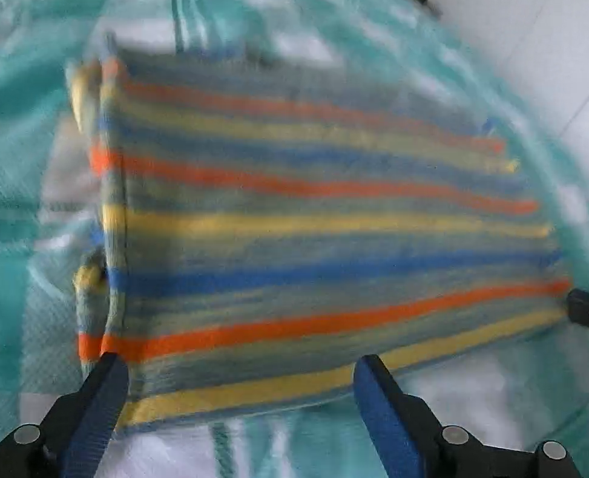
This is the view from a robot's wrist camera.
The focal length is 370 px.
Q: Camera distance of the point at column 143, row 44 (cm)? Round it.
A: 27 cm from the camera.
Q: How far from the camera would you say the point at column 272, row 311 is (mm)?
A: 167 mm or so.
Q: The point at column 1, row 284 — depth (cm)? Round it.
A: The camera is 13 cm from the point at column 1, row 284.
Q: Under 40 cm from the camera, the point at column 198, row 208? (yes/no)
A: yes
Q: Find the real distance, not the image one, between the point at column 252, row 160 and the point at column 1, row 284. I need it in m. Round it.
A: It comes to 0.15 m.
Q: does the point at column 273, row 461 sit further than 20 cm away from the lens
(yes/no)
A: no
